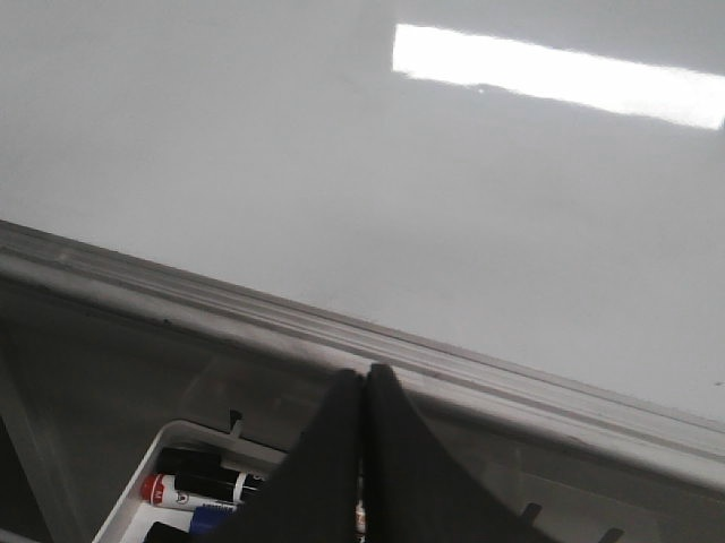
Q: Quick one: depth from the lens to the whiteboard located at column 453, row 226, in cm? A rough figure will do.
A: 20cm
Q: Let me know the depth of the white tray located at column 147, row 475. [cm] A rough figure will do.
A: 28cm
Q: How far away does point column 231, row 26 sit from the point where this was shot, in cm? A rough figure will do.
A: 22cm
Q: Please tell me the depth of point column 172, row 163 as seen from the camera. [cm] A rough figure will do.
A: 22cm
